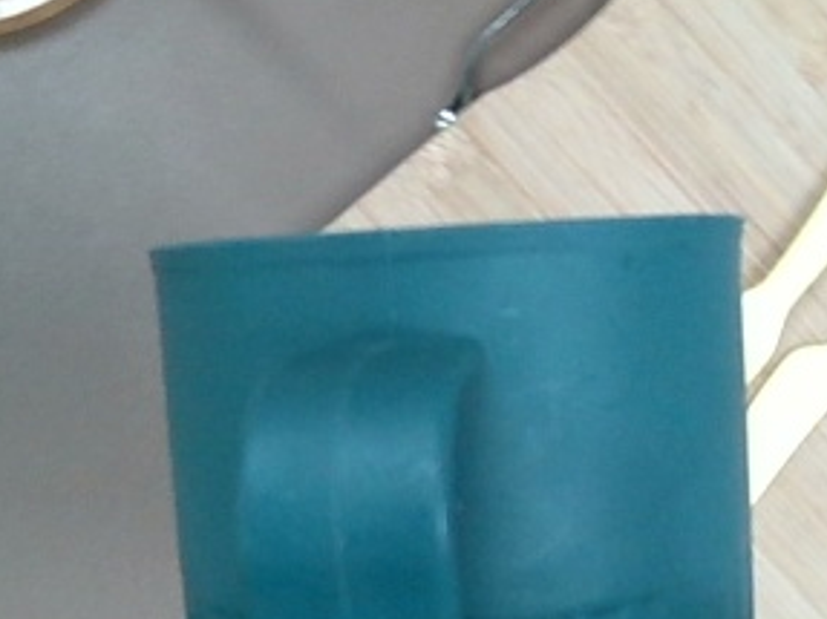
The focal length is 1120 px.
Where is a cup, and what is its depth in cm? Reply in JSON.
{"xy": [462, 447], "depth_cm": 10.7}
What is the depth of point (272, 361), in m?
0.111
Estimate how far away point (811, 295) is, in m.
0.390
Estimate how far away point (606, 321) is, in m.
0.113
